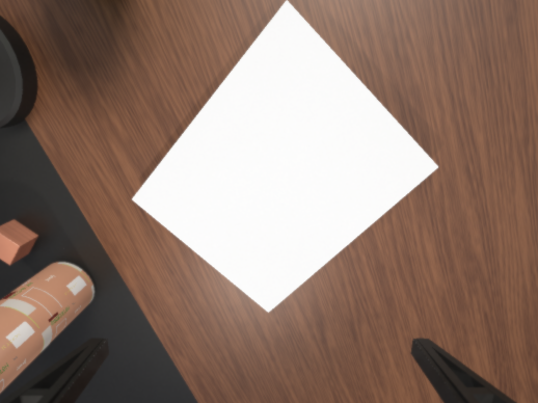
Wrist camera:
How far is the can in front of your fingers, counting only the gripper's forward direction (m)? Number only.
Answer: 0.140
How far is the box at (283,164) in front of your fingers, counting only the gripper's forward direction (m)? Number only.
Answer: 0.177
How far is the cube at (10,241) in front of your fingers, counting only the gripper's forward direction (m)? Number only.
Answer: 0.214
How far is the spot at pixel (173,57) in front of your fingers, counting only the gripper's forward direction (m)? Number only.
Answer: 0.198
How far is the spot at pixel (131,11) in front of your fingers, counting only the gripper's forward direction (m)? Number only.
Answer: 0.197
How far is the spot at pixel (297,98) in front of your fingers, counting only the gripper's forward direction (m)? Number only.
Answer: 0.169
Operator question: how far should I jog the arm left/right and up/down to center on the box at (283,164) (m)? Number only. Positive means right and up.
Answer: [0.016, 0.046]
